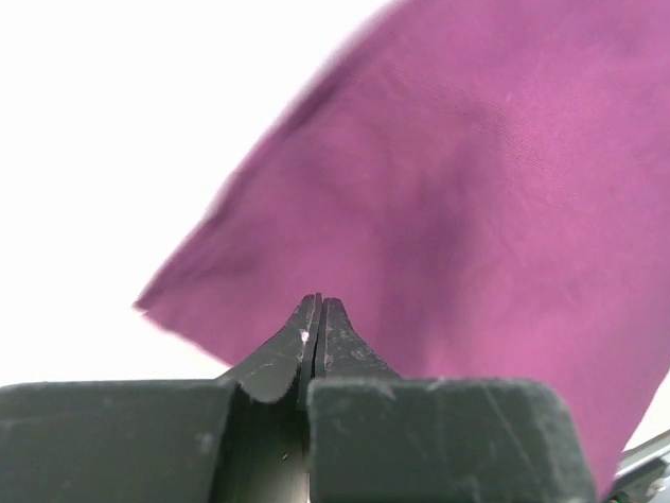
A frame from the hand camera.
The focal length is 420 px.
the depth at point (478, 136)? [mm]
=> about 179 mm
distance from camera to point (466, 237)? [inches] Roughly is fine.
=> about 8 in
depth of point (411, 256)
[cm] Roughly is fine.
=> about 19 cm
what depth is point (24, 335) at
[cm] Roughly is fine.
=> about 15 cm
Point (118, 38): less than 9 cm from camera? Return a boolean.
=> false
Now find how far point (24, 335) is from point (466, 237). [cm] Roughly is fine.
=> about 19 cm
